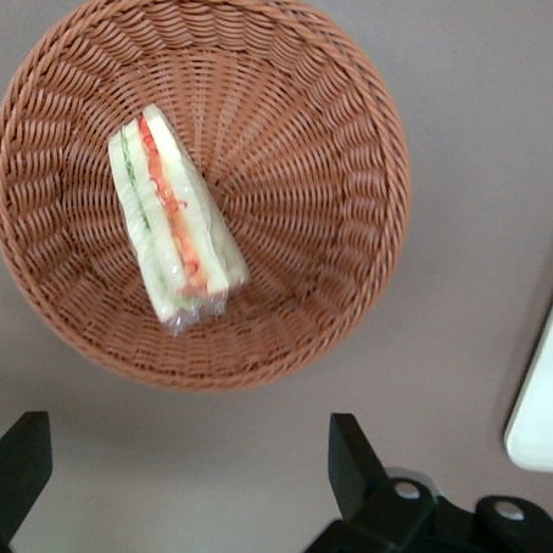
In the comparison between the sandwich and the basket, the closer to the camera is the sandwich.
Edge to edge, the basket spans 11.4 inches.
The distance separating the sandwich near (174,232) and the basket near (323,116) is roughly 5.9 inches.
